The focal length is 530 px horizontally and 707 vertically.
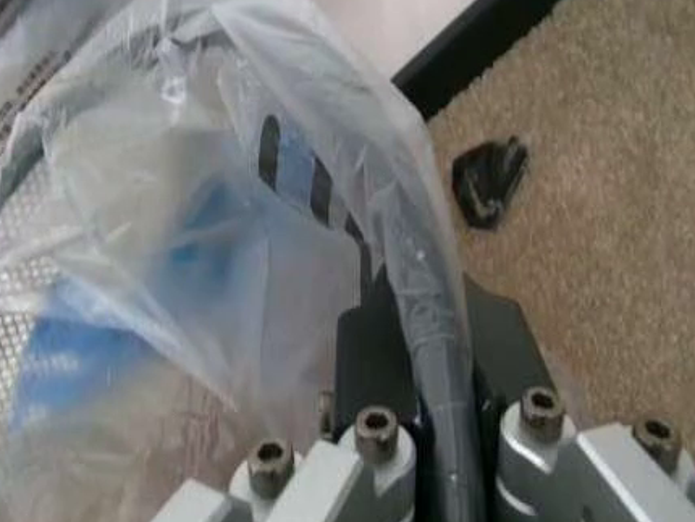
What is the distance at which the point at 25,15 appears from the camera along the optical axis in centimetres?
27.3

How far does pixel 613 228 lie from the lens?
0.356 metres

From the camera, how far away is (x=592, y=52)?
0.397 metres

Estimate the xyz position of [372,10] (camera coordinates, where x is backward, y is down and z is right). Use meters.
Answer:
(-0.384, -0.136, 0.018)

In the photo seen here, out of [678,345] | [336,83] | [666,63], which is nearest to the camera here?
[336,83]

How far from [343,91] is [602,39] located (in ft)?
1.178

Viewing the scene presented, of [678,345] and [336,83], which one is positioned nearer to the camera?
[336,83]

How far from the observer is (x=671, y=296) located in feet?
1.072

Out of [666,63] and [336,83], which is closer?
[336,83]

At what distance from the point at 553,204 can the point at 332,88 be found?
312 mm

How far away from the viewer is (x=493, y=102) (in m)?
0.430

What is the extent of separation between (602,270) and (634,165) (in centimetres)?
6.1

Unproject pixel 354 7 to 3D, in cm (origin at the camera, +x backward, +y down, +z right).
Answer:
(-37.8, -13.5, 0.5)

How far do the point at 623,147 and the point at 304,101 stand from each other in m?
0.327

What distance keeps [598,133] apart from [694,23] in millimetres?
83

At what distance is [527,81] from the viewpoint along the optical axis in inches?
16.51

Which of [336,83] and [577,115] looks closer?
[336,83]

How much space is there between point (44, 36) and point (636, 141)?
372mm

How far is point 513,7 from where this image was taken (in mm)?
412

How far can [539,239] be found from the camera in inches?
15.01

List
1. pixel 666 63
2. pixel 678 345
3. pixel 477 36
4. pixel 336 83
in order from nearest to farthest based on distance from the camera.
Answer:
pixel 336 83, pixel 678 345, pixel 666 63, pixel 477 36

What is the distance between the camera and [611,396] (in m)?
0.329

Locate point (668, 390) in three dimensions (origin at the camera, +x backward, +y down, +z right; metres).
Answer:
(-0.313, 0.059, 0.196)
